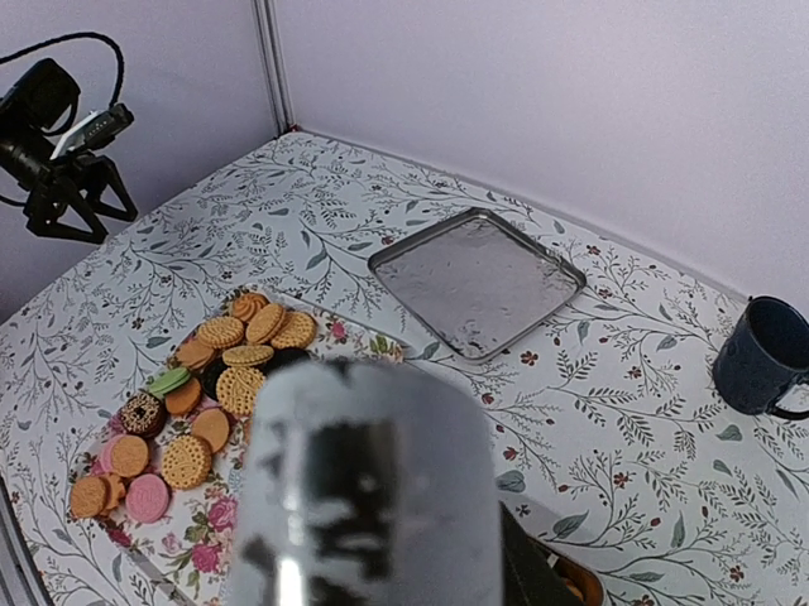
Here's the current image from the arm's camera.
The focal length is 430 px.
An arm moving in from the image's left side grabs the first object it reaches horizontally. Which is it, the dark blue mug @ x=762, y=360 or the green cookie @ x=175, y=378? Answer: The green cookie
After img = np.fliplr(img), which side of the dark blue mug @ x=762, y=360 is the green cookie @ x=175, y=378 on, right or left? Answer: Right
